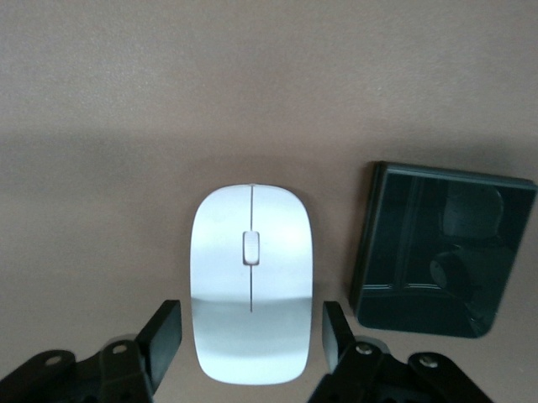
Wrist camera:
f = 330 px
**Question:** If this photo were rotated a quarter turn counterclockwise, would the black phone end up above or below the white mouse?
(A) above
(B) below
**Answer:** (A) above

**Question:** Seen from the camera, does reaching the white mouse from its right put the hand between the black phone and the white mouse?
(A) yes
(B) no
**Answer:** (A) yes

